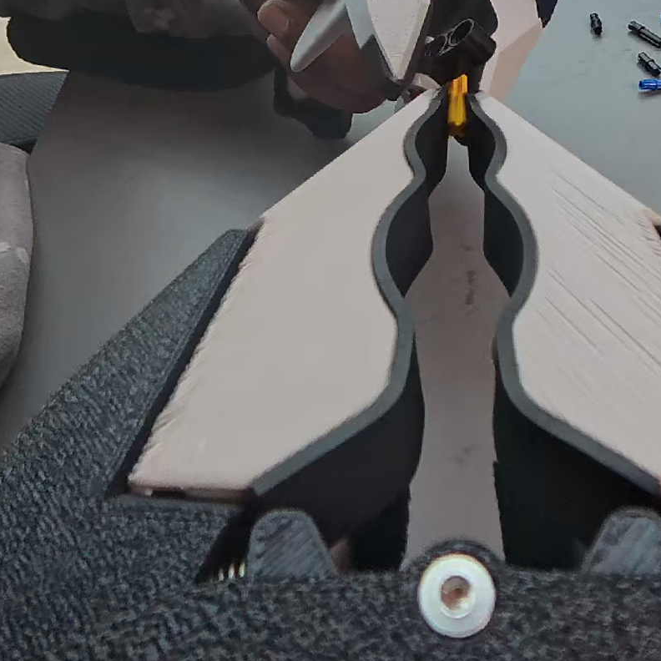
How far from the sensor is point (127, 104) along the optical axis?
36.0 centimetres

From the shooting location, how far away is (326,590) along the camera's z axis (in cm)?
6.0

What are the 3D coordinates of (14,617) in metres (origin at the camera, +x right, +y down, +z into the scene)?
(-0.024, 0.021, 0.067)

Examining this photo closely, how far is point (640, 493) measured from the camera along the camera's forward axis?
0.065 m

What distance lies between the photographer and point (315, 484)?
7.2 cm

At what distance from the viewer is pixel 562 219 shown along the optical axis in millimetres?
92

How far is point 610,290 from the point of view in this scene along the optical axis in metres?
0.081

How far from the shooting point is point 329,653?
0.057 meters

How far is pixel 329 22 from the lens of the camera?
6.96 inches

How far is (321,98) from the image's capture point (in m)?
0.262
